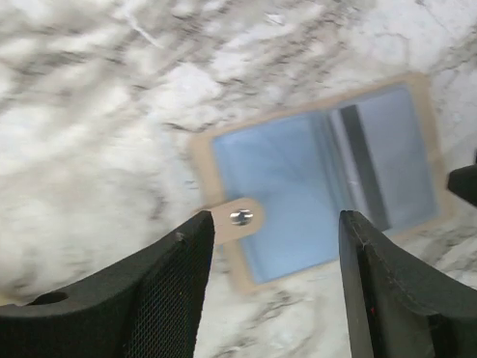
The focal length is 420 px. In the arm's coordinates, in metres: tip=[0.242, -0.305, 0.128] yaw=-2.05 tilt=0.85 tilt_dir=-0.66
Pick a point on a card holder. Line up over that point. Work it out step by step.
Card holder: at (333, 156)
Where the gripper would land: (244, 189)
Gap right in the image ≈ 0.058 m
Gap up in the image ≈ 0.020 m
Image right, in the arm's axes = (cos(yaw), sin(yaw)) = (cos(-2.05), sin(-2.05)) = (-0.461, -0.887)
Image up, in the arm's axes = (-sin(yaw), cos(yaw)) = (0.887, -0.461)
Move = gap right * image right + gap up * image up = 0.058 * (-0.461, -0.887) + 0.020 * (0.887, -0.461) = (-0.009, -0.061) m
Target = tip + move = (0.242, -0.305) + (-0.009, -0.061) = (0.233, -0.366) m
Distance to move = sqrt((-0.009)^2 + (-0.061)^2) = 0.062 m
Lined up already (within 0.02 m)? 0.062 >= 0.02, so no
